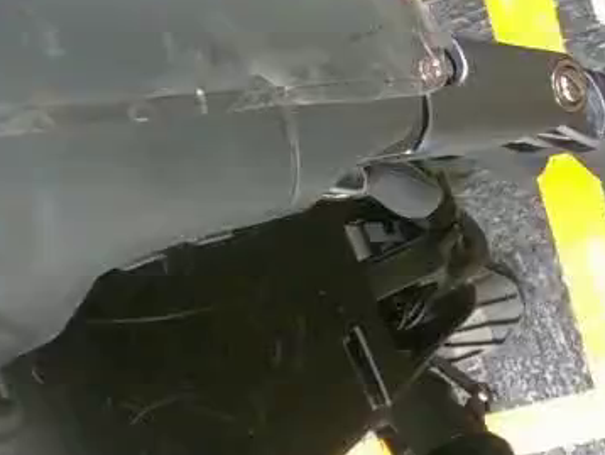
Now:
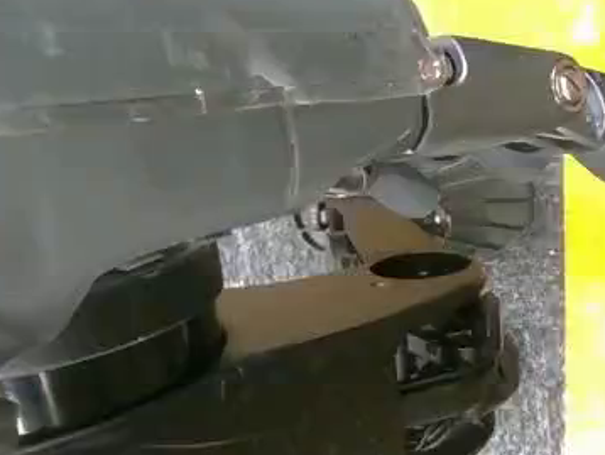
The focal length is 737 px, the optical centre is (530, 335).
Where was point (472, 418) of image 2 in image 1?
[446, 285]
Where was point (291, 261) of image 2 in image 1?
hidden
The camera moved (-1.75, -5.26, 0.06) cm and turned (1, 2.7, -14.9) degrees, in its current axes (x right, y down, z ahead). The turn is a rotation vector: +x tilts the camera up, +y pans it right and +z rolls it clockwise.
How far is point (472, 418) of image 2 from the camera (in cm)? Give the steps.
In image 1: (446, 285)
Lens distortion: small
Corrected for the turn = (446, 285) rotated by (-1, -2.7, 14.9) degrees = (425, 273)
Disparity in y = 273 − 418 = -145 px
Pixels from centre = 273 − 335 = -62 px
Depth = (focal length × move down − pixels from centre × move ahead) ÷ disparity = (737 × (-5.26) − (-62) × 0.06) ÷ (-145) = (-3876.62 − (-3.72)) ÷ (-145) = -3872.9 ÷ (-145) = 26.7 cm
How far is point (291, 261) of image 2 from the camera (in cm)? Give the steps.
In image 1: hidden, so can't triangulate
Estimated depth ≈ 54.5 cm
